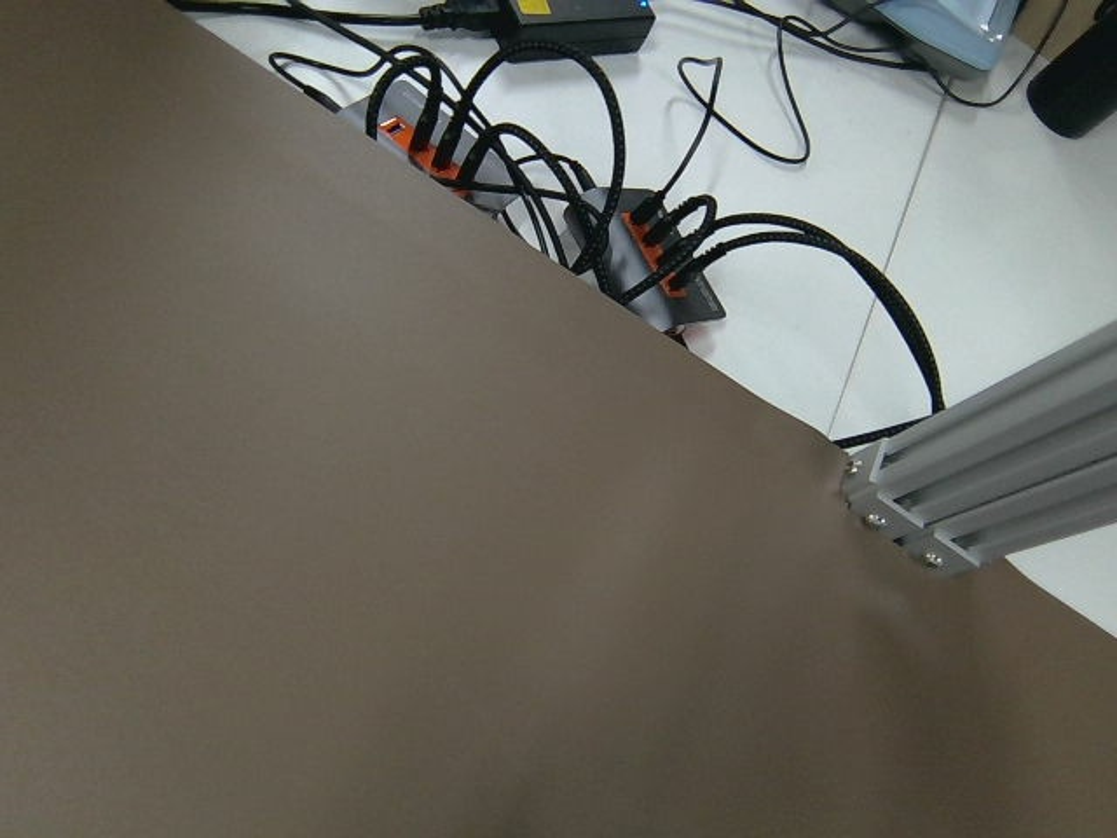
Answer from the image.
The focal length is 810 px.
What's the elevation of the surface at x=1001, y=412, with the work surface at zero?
9.0 cm
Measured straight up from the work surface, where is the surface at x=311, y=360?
0.0 cm
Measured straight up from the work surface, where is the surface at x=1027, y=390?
10.3 cm
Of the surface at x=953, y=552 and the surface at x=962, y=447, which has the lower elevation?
The surface at x=953, y=552
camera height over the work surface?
29.2 cm
